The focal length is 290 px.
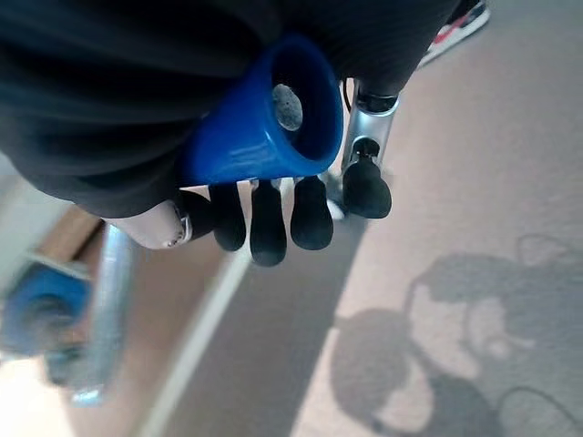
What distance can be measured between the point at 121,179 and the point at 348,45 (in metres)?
0.060

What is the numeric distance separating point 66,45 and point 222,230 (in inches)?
3.33

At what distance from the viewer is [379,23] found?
0.063 m

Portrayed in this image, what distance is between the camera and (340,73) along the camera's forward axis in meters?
0.077

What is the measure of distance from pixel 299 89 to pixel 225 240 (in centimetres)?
6.9

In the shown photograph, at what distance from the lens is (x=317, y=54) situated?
6.5 centimetres

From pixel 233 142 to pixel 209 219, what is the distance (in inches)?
2.01

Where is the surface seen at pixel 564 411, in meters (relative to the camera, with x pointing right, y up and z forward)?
(0.200, -0.125, 0.195)

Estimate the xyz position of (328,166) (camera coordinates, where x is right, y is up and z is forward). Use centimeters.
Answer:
(1.3, 1.7, 7.4)

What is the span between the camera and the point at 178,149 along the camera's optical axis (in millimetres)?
68

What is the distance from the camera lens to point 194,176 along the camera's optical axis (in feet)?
0.259

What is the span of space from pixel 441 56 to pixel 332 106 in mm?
550

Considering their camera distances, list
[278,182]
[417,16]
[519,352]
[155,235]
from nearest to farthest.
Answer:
1. [417,16]
2. [155,235]
3. [278,182]
4. [519,352]

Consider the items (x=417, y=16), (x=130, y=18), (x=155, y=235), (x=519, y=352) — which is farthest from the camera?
(x=519, y=352)

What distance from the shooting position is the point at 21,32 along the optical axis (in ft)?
0.122

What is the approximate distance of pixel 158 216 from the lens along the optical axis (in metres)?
0.081

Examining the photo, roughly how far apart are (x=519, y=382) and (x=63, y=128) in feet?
0.993

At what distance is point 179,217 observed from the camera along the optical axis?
0.089 meters

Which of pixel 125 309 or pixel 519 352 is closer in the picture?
pixel 125 309

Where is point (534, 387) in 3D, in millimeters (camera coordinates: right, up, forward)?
(188, -114, 209)

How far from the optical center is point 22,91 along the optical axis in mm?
39

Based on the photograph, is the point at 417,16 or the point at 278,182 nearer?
the point at 417,16

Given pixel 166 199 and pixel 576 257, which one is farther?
pixel 576 257
